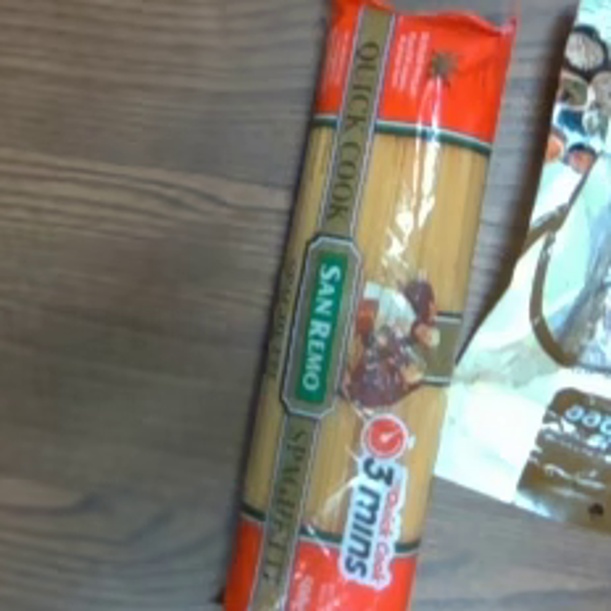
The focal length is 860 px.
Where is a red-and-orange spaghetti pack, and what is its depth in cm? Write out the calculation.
Position in the image: (364, 335)
Endpoints: (272, 316), (456, 352)
Size in pixels = √((456 − 272)² + (352 − 316)²) = 187 px
Actual size ≈ 8.3 cm
Depth = focal length × actual size / size in pixels = 860 × 8.3 / 187 = 38.2 cm
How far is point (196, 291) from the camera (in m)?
0.416
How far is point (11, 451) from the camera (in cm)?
42.9
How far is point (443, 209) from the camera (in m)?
0.372
